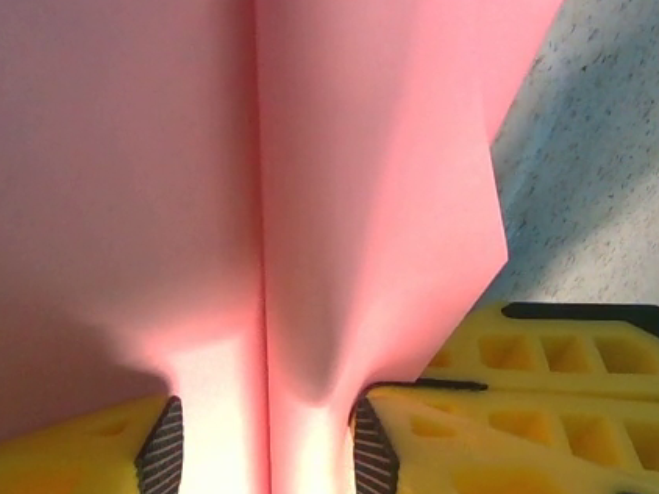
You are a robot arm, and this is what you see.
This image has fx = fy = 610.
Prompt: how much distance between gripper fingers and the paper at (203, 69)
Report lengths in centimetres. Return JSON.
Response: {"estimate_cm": 5.6}

